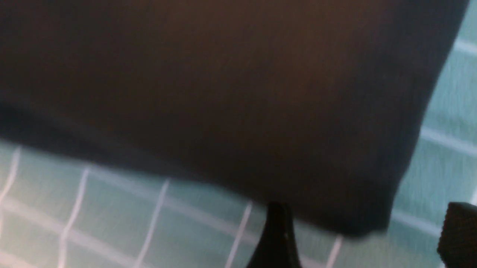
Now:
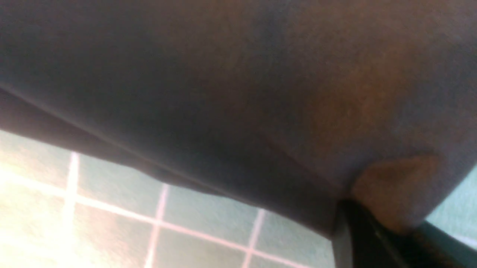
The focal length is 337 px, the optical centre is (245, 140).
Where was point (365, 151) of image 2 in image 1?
out of view
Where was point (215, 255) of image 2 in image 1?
out of view
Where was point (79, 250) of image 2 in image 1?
out of view
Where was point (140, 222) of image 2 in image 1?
out of view
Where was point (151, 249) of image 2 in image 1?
out of view
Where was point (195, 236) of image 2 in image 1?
out of view
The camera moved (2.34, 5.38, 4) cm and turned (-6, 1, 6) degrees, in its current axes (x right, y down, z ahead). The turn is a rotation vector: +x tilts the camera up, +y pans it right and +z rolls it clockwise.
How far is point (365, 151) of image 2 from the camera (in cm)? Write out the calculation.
Same point in image 1: out of view, so can't triangulate
Depth ≈ 13.1 cm
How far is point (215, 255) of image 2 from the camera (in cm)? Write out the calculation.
Same point in image 1: out of view, so can't triangulate
Depth ≈ 17.3 cm
